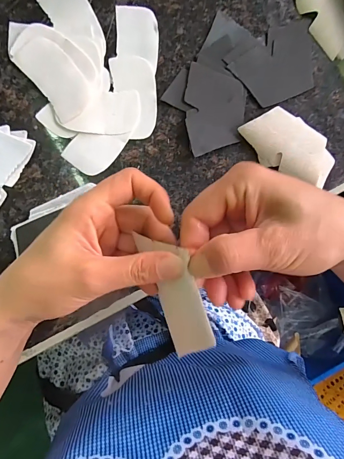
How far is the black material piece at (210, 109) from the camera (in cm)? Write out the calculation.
Opposite edges: (196, 62), (196, 157)
Actual size ≈ 10.2 cm
Size in pixels = 157 - 62 = 95 px
Focal length ≈ 310 px
Depth = focal length * actual size / size in pixels = 310 * 10.2 / 95 = 33.3 cm
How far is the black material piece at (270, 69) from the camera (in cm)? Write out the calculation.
Opposite edges: (239, 79), (308, 20)
Actual size ≈ 10.0 cm
Size in pixels = sqrt((308 - 239)^2 + (79 - 20)^2) = 91 px
Depth = focal length * actual size / size in pixels = 310 * 10.0 / 91 = 34.1 cm
